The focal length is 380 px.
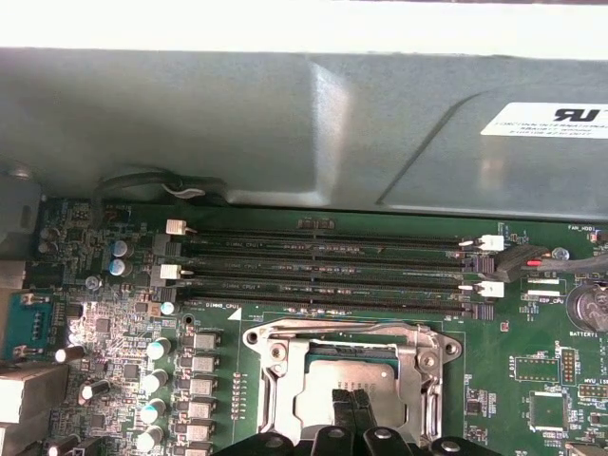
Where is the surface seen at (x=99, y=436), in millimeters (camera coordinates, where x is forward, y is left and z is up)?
(178, 99, -98)

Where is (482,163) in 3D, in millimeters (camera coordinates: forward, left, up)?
(109, -52, 20)

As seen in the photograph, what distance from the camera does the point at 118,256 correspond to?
0.18 metres

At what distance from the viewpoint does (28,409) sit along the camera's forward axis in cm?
15.8

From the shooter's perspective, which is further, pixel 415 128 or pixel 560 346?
pixel 560 346

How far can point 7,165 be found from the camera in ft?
0.43

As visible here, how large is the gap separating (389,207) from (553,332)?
0.320 feet

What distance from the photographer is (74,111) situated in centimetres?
9.6

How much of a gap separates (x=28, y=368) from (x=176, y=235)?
0.297 ft

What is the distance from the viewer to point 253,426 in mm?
176

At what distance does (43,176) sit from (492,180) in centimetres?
17.2

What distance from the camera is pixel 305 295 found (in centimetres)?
18.0

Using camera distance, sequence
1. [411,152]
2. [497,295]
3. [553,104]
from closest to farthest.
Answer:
[553,104], [411,152], [497,295]

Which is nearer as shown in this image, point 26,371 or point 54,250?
point 26,371

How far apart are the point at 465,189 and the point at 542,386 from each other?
10.7cm

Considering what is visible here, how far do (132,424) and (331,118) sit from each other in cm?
17.3

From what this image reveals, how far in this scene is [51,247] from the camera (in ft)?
0.61

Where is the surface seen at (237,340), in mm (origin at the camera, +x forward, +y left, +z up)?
(181, 32, -52)

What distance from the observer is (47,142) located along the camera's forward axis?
117mm

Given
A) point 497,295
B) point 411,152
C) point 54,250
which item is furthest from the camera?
point 54,250

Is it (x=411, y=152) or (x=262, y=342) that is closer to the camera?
(x=411, y=152)

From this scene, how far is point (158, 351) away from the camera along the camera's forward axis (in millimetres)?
174

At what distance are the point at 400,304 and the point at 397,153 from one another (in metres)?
0.10
